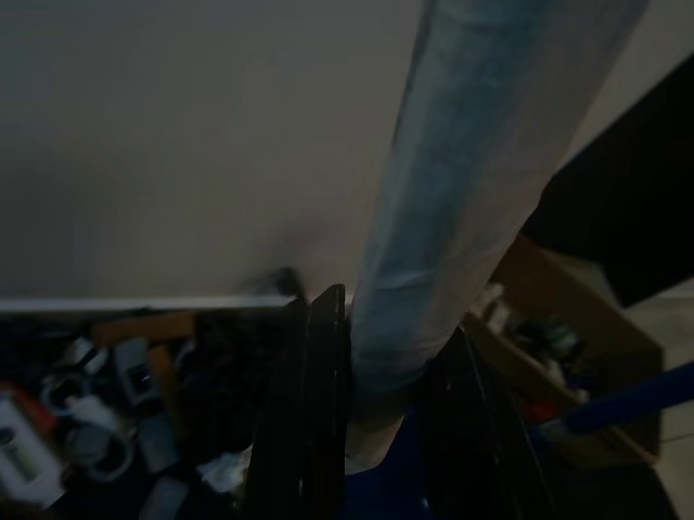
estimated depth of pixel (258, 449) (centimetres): 6
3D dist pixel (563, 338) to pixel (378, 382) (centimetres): 90
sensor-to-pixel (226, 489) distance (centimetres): 49
